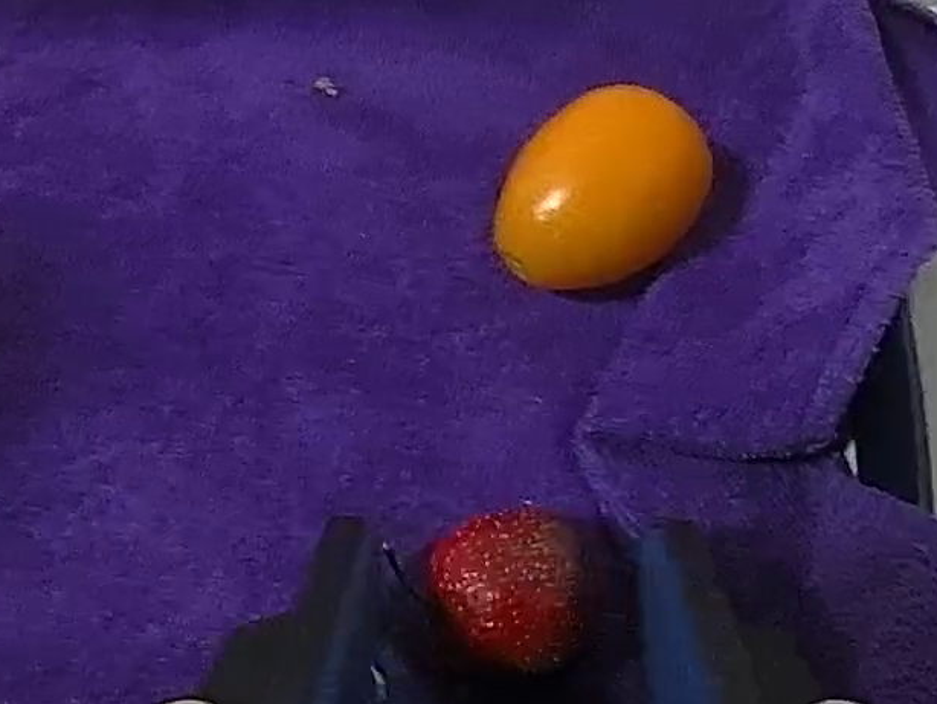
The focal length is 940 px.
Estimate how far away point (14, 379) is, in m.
0.16
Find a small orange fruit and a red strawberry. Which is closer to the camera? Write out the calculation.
Small orange fruit: at (608, 187), depth ≈ 15.3 cm
Red strawberry: at (505, 573), depth ≈ 11.3 cm
Comparison: 11.3 < 15.3
Closer: red strawberry
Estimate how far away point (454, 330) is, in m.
0.16
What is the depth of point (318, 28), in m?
0.22
